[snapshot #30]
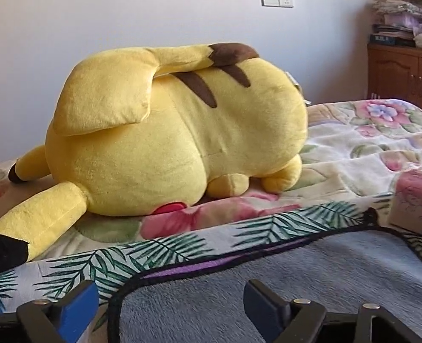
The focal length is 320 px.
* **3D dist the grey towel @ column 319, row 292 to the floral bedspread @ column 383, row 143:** 51.8 centimetres
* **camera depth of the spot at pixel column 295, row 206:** 39.6 centimetres
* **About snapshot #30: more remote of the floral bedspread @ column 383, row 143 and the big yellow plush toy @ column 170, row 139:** the floral bedspread
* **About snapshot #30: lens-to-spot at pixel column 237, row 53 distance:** 42.8 centimetres
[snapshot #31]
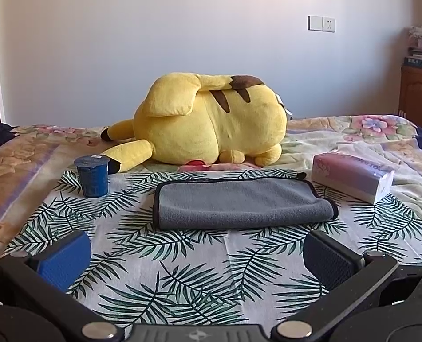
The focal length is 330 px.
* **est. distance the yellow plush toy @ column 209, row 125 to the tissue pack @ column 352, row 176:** 34.9 centimetres
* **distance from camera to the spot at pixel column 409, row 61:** 164.8 centimetres
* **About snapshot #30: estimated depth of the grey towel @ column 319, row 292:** 22.6 centimetres
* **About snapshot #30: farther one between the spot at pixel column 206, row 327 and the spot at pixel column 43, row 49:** the spot at pixel column 43, row 49
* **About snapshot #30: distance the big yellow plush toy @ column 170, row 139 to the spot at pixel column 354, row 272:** 25.4 centimetres
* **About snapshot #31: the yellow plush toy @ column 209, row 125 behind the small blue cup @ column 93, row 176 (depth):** 21.5 centimetres
